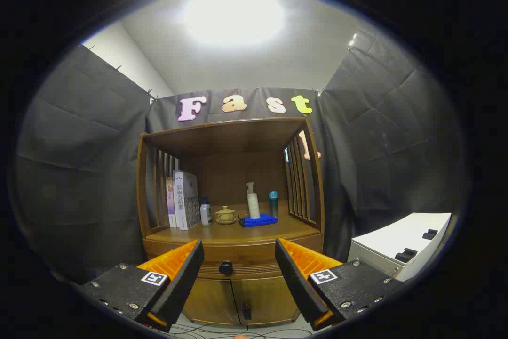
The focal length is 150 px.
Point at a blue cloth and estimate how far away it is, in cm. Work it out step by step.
Position in the image: (265, 219)
Endpoints: (243, 221), (274, 217)
Apparent size = sqrt((274 - 243)^2 + (221 - 217)^2) = 31 px
Actual size: about 11.8 cm
Depth = focal length * actual size / apparent size = 150 * 11.8 / 31 = 57.1 cm
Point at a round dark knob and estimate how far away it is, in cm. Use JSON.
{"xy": [226, 269], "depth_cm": 32.2}
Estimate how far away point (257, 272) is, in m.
0.339
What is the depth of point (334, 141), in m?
1.106
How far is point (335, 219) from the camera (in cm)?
102.3
